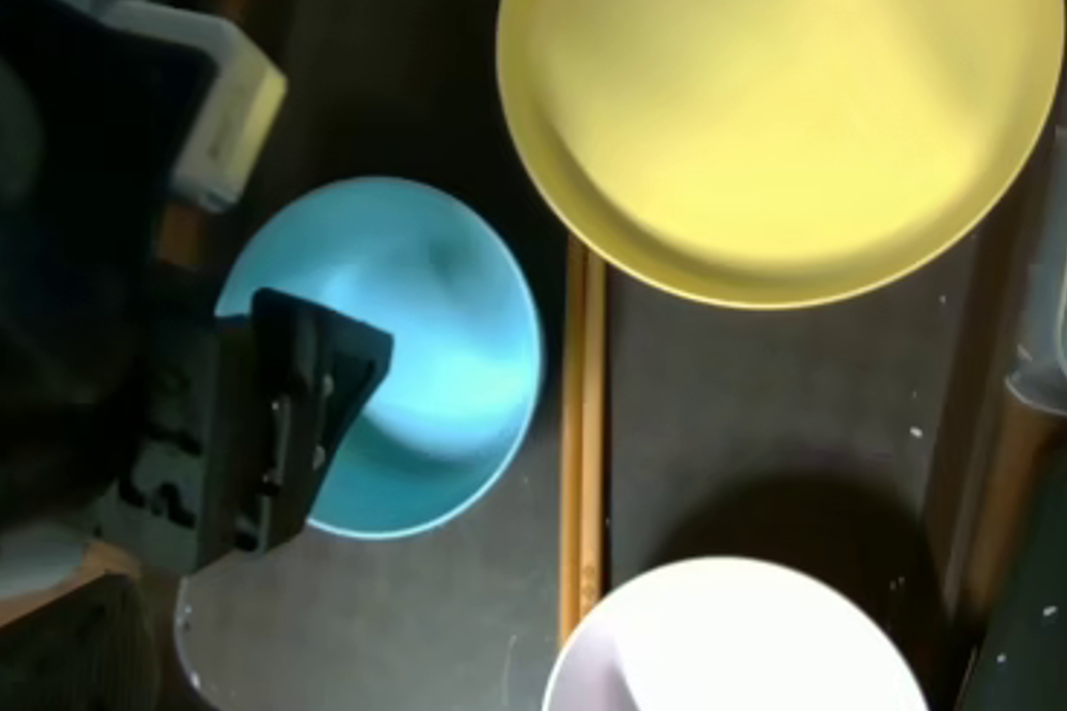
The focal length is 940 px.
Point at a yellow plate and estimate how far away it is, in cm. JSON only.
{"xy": [784, 7], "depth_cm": 33.0}
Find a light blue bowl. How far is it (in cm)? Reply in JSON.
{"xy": [372, 248], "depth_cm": 34.9}
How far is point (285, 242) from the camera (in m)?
0.34
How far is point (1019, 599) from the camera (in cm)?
30.9
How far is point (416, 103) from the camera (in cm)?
36.4
